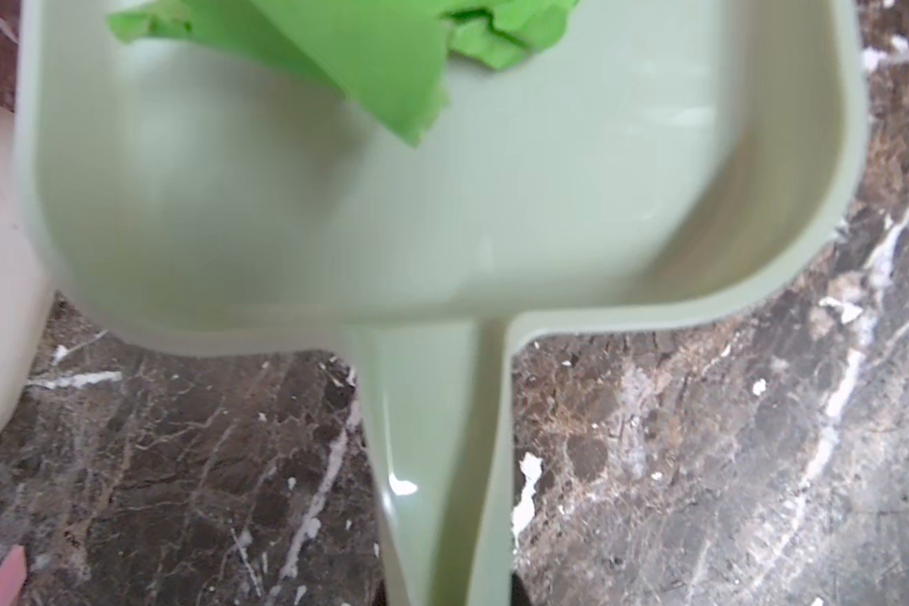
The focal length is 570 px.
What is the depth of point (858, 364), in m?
0.20
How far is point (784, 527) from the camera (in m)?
0.20
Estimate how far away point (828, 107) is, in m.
0.08
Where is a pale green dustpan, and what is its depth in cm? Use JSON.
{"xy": [628, 181], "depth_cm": 10.3}
